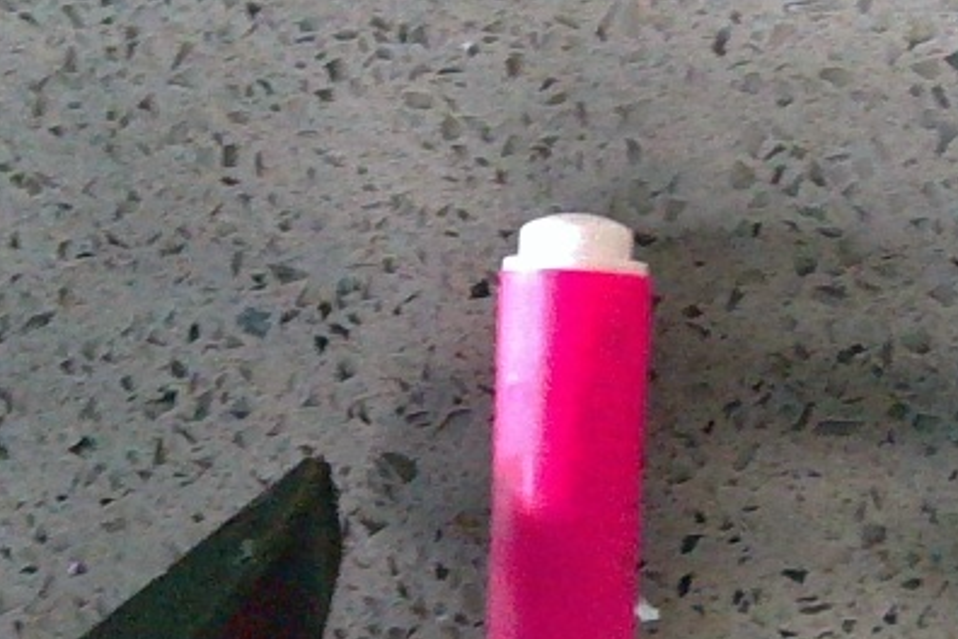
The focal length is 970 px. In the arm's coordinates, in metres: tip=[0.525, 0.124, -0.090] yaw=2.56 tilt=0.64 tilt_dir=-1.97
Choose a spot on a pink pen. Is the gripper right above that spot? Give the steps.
Pink pen: pixel (564, 531)
Spot straight below the gripper: (678, 488)
Offset right in the picture: about -0.010 m
Offset up in the picture: about -0.003 m
Picture right, in the arm's axes = (cos(yaw), sin(yaw)) = (cos(2.56), sin(2.56)) = (-0.836, 0.549)
Picture up, in the arm's axes = (-sin(yaw), cos(yaw)) = (-0.549, -0.836)
Move = offset right * picture right + offset up * picture up = -0.010 * (-0.836, 0.549) + (-0.003) * (-0.549, -0.836) = (0.010, -0.003) m
Target = tip + move = (0.525, 0.124) + (0.010, -0.003) = (0.535, 0.121) m
Length of the move = sqrt(0.010^2 + (-0.003)^2) = 0.010 m
Lined up (within 0.02 m)? 0.010 < 0.02, so yes
